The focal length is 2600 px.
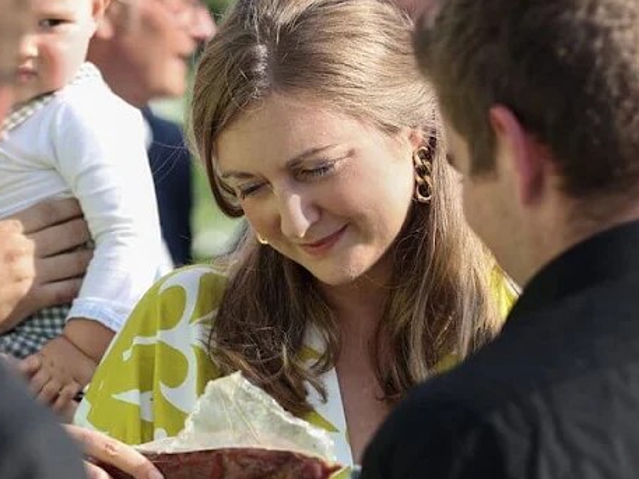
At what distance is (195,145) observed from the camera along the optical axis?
506cm

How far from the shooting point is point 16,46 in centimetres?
224

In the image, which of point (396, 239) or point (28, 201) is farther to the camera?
point (28, 201)

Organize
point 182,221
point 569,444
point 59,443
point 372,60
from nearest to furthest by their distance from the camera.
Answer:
point 59,443
point 569,444
point 372,60
point 182,221

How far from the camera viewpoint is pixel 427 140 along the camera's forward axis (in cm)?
495

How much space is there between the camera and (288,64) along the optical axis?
15.7 feet

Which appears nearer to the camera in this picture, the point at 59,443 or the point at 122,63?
the point at 59,443

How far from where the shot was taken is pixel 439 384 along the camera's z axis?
2.81m

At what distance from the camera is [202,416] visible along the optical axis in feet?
13.4

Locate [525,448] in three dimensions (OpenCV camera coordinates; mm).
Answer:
(212, 217, 2686)

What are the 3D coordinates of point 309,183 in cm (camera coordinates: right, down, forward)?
(-2, -10, 467)

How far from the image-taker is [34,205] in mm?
5915

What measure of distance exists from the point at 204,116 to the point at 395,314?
1.71 feet

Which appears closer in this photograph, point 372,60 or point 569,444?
point 569,444

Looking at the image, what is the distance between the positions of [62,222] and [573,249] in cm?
313

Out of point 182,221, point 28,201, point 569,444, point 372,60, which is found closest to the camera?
point 569,444

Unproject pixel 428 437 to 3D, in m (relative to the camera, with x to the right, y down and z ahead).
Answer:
(0.11, 0.21, 2.74)

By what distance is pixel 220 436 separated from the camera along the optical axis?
3.94m

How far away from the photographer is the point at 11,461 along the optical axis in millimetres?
2055

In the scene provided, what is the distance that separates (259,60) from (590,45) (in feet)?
6.63

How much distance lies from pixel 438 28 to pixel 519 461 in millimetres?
653

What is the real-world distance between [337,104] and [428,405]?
1.99 m

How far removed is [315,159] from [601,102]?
72.8 inches
